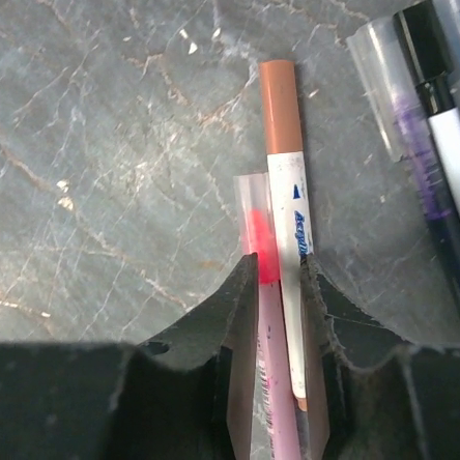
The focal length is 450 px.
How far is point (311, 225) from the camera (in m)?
0.161
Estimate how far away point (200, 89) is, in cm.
16.1
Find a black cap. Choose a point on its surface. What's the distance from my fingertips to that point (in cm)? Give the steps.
Where the fingertips would meet: at (279, 263), depth ≈ 15.0 cm
Black cap: at (417, 22), depth ≈ 13.6 cm
Forward = object depth - fingertip depth = 13.6 - 15.0 = -1.4 cm
Right of the fingertips ≈ 4.2 cm
Down from the fingertips ≈ -7.5 cm
Straight-line distance = √(forward² + right² + down²) = √((-1.4)² + 4.2² + (-7.5)²) = 8.7 cm
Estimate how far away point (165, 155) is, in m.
0.167
